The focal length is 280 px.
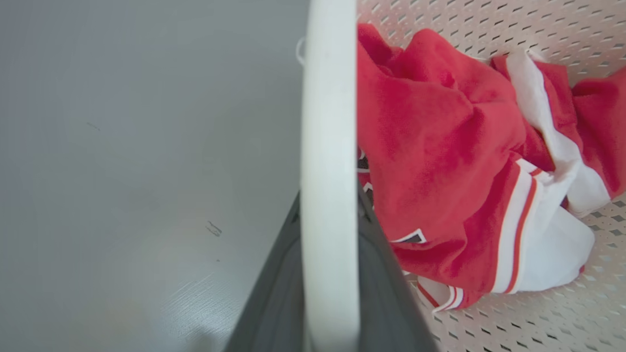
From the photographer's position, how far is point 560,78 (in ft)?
0.61

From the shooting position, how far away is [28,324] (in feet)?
0.77

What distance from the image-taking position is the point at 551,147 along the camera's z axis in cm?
17.9

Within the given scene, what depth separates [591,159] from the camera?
18.4 centimetres

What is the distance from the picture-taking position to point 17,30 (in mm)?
230

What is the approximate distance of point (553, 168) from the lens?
0.18 metres

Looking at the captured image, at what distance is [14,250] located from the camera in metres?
0.23

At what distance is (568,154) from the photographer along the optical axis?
17.7 centimetres
